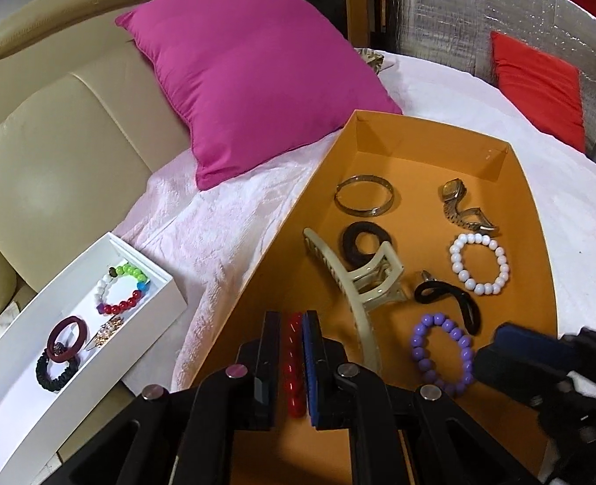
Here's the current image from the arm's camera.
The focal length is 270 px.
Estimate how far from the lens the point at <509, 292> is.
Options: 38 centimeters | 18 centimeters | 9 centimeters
18 centimeters
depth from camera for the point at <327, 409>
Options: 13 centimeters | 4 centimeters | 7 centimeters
7 centimeters
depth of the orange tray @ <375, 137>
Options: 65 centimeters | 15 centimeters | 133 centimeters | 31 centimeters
31 centimeters
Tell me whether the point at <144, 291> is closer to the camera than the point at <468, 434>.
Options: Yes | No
No
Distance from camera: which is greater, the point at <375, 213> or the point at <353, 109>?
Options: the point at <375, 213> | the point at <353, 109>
the point at <353, 109>
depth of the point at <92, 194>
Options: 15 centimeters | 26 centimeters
26 centimeters
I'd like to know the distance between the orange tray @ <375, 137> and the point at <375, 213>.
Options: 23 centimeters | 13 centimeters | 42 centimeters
13 centimeters
